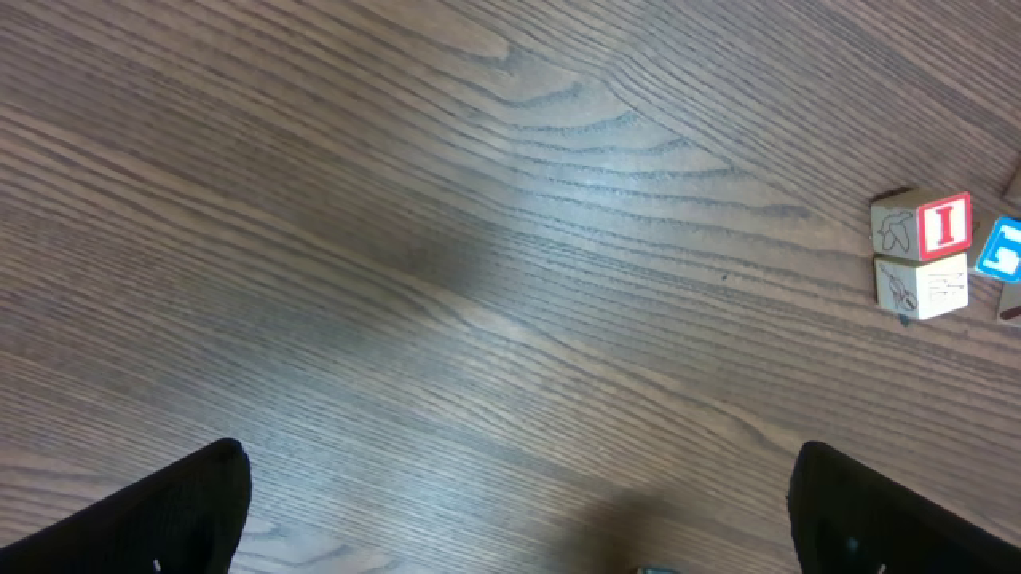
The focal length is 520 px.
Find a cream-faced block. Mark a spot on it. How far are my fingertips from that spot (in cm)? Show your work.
Where the fingertips would meet: at (507, 471), depth ≈ 9.5 cm
Cream-faced block: at (922, 287), depth ≈ 27.4 cm
Forward = object depth - fingertip depth = 27.4 - 9.5 = 17.9 cm
Right of the fingertips ≈ 22.0 cm
Down from the fingertips ≈ -3.4 cm
Straight-line distance = sqrt(forward^2 + right^2 + down^2) = sqrt(17.9^2 + 22.0^2 + (-3.4)^2) = 28.6 cm
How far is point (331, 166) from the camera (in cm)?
24.8
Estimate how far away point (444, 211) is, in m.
0.26
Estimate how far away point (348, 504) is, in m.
0.29
